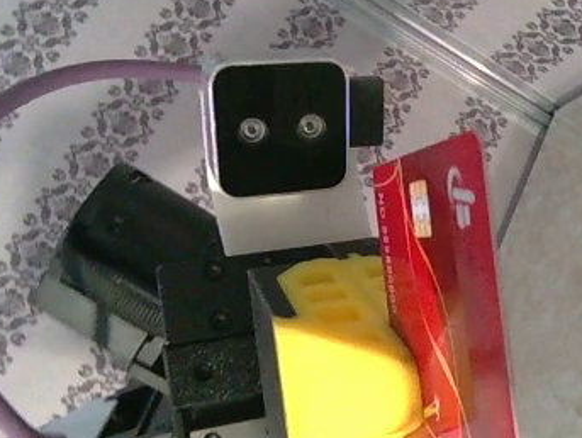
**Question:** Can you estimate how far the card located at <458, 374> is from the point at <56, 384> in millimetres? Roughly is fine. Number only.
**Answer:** 723

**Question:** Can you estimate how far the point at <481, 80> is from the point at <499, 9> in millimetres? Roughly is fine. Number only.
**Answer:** 130

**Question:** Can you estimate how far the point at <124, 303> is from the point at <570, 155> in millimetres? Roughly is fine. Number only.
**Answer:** 618

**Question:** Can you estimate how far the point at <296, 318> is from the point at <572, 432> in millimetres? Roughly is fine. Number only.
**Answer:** 417

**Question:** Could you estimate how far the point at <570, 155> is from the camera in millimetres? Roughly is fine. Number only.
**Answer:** 744

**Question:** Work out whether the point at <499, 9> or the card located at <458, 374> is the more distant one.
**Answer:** point at <499, 9>

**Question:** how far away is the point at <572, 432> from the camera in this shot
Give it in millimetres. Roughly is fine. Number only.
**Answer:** 486

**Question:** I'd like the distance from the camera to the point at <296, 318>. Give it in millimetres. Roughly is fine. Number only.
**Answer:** 157

